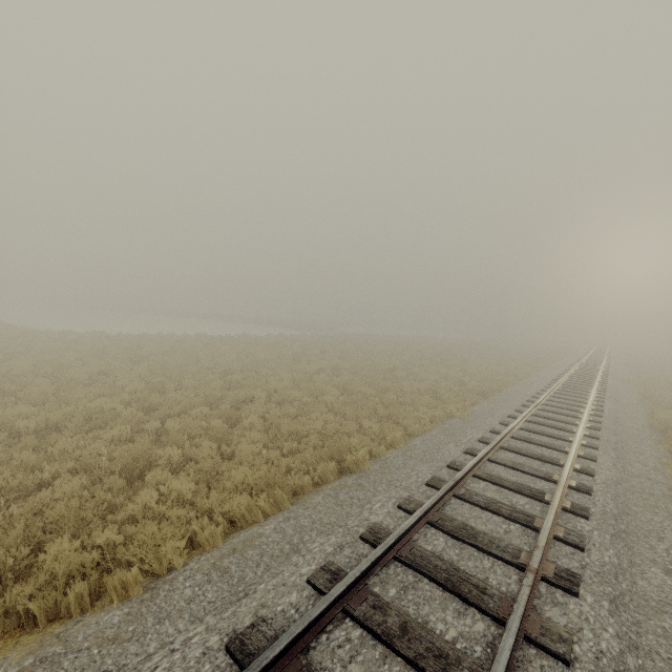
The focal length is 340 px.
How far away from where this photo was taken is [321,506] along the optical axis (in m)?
5.78

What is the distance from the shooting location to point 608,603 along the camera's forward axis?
4.09 metres

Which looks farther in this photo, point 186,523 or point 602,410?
point 602,410

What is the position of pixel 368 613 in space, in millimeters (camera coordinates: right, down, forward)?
(341, 2961, 3582)

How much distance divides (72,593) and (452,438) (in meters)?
8.45

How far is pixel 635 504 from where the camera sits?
670 centimetres

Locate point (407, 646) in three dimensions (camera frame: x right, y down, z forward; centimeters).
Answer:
(70, 302, 327)

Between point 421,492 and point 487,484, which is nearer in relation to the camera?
point 421,492

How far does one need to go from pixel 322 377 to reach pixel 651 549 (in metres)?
12.4

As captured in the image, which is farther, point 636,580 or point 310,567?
point 636,580

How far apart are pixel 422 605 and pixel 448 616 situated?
11.2 inches

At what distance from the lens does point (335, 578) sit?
4020 mm

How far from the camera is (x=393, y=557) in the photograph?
444cm

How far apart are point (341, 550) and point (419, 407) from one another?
864 cm

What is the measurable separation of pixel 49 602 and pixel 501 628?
5.20m

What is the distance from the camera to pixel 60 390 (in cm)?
1148

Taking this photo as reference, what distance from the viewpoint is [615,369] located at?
28.7 m

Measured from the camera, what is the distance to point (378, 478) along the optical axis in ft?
22.7

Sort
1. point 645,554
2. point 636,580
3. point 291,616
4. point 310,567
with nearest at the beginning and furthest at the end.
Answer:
1. point 291,616
2. point 310,567
3. point 636,580
4. point 645,554

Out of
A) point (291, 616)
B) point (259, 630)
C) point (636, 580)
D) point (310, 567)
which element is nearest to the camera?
point (259, 630)

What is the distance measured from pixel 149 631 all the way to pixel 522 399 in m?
14.7

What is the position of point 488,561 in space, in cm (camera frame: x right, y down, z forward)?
(209, 308, 459)
